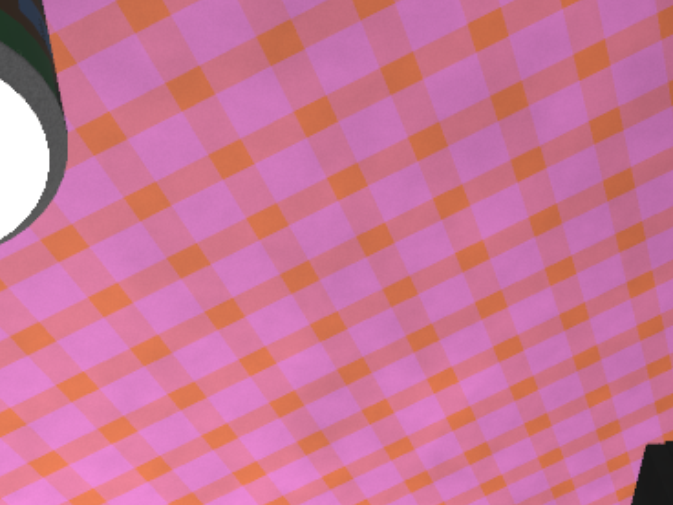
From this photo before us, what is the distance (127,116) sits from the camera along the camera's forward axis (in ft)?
1.15

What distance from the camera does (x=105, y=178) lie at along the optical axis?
1.193 ft

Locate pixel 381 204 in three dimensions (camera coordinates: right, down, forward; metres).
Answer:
(0.017, -0.019, 0.409)

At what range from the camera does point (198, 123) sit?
361 mm

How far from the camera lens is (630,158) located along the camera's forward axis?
43.3 cm

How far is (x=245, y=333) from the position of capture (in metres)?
0.43

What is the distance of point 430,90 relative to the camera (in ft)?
1.25

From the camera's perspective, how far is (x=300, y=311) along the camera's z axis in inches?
17.08

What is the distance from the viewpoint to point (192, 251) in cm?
39.6

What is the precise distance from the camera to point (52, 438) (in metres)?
0.44
